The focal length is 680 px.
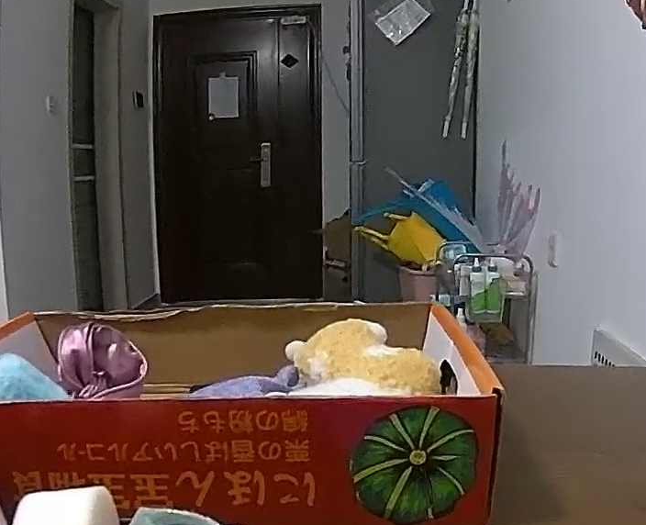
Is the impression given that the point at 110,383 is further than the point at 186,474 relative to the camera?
Yes

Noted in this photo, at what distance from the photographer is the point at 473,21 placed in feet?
9.608

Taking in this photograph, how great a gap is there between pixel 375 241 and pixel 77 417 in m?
2.580

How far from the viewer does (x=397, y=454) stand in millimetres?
301

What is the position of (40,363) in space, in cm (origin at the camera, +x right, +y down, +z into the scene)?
(-22.5, 7.1, 50.8)

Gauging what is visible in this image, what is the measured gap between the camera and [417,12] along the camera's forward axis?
2.968m

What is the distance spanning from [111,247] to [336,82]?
1.944m

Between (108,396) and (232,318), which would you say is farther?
(232,318)

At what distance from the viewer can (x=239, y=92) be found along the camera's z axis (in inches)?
189.99

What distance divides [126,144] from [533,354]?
3177mm

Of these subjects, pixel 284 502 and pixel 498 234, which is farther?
pixel 498 234

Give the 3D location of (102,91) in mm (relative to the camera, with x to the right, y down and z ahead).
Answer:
(-1370, -1127, 4085)

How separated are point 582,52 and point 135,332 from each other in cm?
145.3

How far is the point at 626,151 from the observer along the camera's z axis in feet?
4.362

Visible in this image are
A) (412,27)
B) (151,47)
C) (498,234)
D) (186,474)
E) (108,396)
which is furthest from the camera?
(151,47)

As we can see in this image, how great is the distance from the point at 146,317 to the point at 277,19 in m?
4.588

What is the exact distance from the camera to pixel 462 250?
7.712 ft

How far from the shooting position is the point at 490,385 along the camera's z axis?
0.314m

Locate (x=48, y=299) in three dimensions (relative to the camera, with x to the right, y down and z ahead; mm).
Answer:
(-1344, 134, 3174)

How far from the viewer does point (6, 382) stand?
0.306 meters

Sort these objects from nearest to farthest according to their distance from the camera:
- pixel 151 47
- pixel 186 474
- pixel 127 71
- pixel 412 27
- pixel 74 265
pixel 186 474 < pixel 412 27 < pixel 74 265 < pixel 127 71 < pixel 151 47

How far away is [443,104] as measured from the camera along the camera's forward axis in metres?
3.032

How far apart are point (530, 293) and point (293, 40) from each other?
332.4 cm
